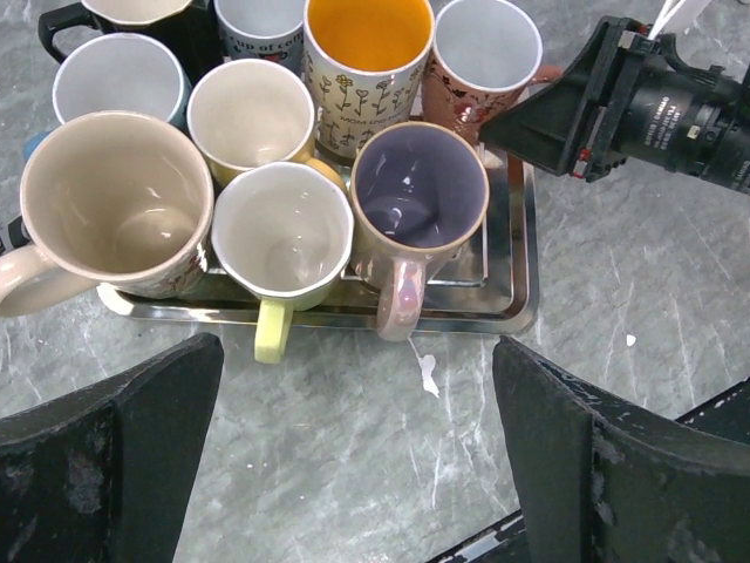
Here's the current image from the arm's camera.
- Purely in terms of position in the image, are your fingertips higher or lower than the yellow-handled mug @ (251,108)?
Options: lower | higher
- lower
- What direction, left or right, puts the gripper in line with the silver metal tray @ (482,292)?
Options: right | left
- right
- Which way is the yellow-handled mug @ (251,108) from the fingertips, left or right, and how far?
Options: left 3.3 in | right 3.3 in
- left 3.3 in
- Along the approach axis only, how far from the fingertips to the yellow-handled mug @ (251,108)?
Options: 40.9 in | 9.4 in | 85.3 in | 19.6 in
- 9.4 in
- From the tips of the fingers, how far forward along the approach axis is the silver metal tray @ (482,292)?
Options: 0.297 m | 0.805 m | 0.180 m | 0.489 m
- 0.180 m
